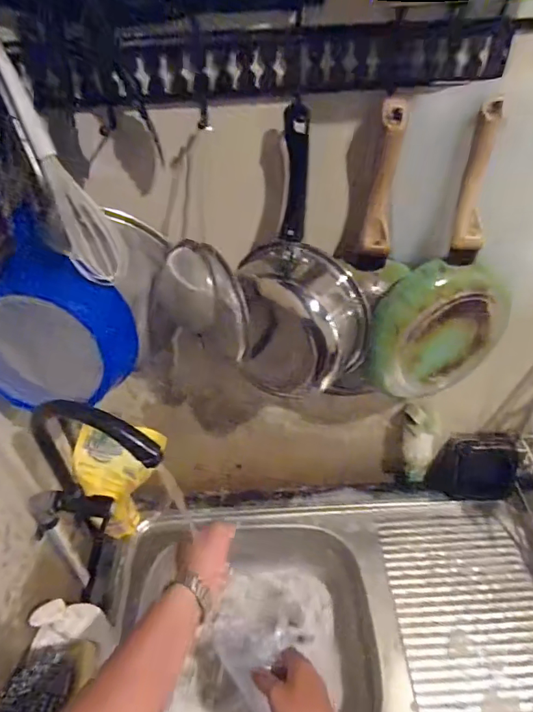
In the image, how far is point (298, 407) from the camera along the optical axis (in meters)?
0.842

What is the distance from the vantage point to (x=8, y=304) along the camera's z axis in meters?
0.511

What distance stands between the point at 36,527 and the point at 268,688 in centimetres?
40.1

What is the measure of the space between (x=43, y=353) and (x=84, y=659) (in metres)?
0.424

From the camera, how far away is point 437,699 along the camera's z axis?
685 mm

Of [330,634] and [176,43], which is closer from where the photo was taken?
[176,43]

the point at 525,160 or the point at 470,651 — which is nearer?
the point at 525,160

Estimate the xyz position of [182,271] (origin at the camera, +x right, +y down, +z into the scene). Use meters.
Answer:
(-0.091, -0.092, 0.519)

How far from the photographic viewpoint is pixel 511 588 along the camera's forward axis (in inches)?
30.88

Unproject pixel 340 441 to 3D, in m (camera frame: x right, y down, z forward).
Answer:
(0.143, 0.164, 0.911)

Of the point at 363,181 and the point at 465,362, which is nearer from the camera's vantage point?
the point at 363,181

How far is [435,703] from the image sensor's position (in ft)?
2.237

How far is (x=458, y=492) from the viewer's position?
34.80 inches

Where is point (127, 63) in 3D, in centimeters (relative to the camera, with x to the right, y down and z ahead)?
(-13.7, -28.9, 46.8)

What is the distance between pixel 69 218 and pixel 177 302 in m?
0.139

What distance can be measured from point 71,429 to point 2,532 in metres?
0.260

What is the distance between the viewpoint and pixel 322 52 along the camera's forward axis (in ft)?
1.531

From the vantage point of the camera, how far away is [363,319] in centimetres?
56.1

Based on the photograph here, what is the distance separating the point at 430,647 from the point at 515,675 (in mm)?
127

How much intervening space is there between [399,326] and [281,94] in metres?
0.288

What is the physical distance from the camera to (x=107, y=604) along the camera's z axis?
80.5 centimetres

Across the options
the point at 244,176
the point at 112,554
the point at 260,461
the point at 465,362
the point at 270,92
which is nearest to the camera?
the point at 270,92

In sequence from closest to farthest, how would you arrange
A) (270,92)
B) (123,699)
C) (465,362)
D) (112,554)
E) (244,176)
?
(123,699) → (270,92) → (244,176) → (465,362) → (112,554)
